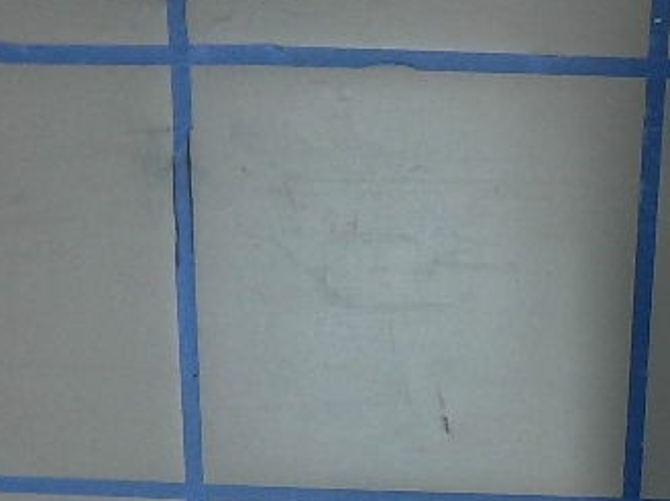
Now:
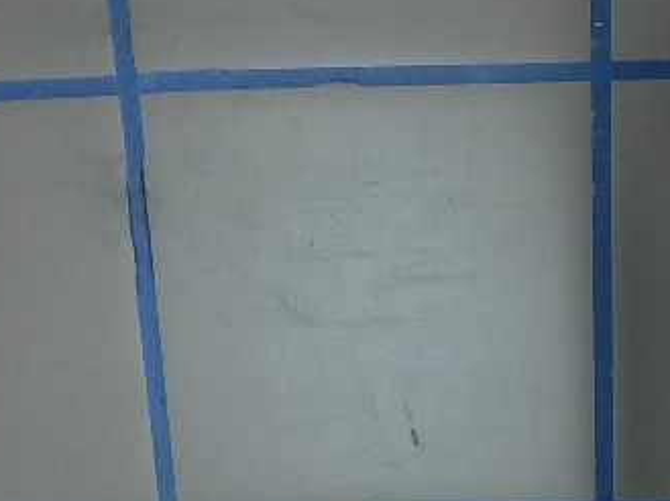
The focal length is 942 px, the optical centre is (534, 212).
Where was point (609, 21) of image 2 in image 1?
[669, 18]
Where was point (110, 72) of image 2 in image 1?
[163, 41]
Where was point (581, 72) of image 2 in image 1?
[637, 68]
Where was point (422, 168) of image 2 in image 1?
[471, 155]
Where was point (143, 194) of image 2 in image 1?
[188, 166]
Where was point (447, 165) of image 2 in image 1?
[495, 154]
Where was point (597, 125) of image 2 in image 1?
[649, 122]
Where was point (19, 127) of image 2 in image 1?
[66, 91]
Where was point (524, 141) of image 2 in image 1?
[575, 134]
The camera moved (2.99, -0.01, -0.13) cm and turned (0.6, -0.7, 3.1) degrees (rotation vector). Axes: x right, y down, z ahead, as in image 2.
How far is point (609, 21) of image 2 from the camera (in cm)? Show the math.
In image 1: (669, 18)
Lens distortion: small
Corrected for the turn = (669, 18) rotated by (-0.6, 0.7, -3.1) degrees = (670, 21)
Shift in x = 670 - 609 = 61 px
Pixels from centre = 670 - 534 = 136 px
Depth = (focal length * move right - pixels from centre * move ahead) / shift = (942 * 2.99 - 136 * (-0.13)) / 61 = (2816.58 - (-17.68)) / 61 = 2834.26 / 61 = 46.5 cm
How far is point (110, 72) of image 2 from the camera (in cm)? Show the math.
In image 1: (163, 41)
Lens distortion: small
Corrected for the turn = (163, 41) rotated by (-0.6, 0.7, -3.1) degrees = (168, 72)
Shift in x = 168 - 110 = 58 px
Pixels from centre = 168 - 534 = -366 px
Depth = (focal length * move right - pixels from centre * move ahead) / shift = (942 * 2.99 - (-366) * (-0.13)) / 58 = (2816.58 - 47.58) / 58 = 2769 / 58 = 47.7 cm
